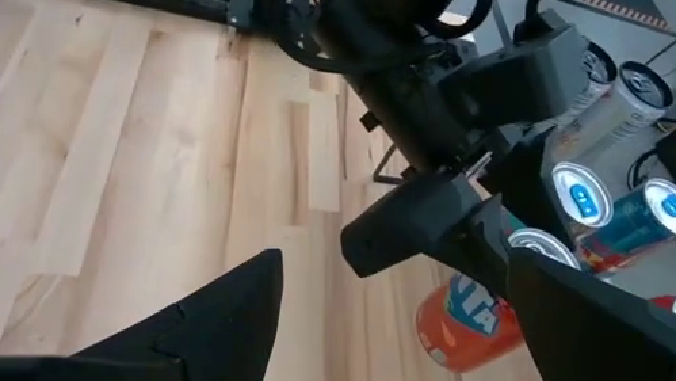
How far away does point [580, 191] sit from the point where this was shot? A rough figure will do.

around 30 centimetres

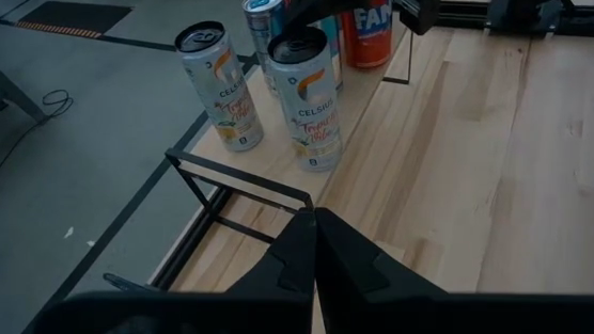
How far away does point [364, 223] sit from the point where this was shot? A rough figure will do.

around 52 centimetres

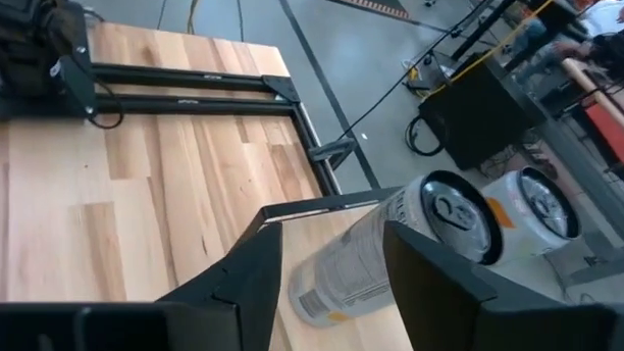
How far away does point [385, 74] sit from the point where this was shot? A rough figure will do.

around 258 centimetres

